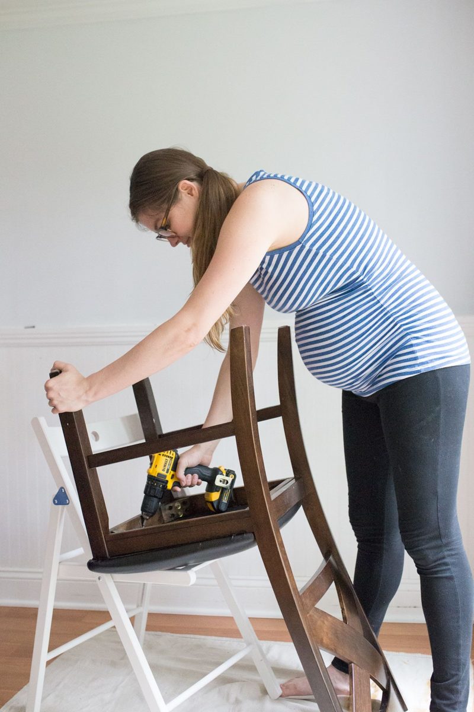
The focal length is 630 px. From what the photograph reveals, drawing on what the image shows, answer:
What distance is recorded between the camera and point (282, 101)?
2146 millimetres

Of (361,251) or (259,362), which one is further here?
(259,362)

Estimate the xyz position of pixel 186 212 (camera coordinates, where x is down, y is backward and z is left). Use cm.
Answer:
(-28, -125, 10)

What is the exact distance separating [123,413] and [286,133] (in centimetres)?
111

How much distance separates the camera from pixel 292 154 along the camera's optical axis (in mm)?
2150

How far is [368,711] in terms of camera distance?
4.20 ft

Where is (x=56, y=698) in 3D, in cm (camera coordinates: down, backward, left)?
(87, -161, 46)

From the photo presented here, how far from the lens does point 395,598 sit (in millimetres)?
2115

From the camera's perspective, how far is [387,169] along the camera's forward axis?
6.92ft

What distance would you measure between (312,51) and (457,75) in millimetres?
481

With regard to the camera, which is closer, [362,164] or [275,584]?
[275,584]

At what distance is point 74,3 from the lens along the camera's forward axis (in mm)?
2211

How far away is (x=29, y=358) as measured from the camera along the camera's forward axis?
2262 millimetres

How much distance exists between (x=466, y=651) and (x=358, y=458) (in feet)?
1.43

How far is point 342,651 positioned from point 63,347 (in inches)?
56.3

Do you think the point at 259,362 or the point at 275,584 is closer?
the point at 275,584

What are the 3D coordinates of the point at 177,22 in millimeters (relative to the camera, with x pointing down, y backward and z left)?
(-1153, -2191, 206)

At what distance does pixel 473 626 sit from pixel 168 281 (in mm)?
1493

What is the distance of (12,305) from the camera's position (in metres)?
2.32

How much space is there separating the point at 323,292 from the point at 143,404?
596mm

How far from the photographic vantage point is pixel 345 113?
6.97 ft
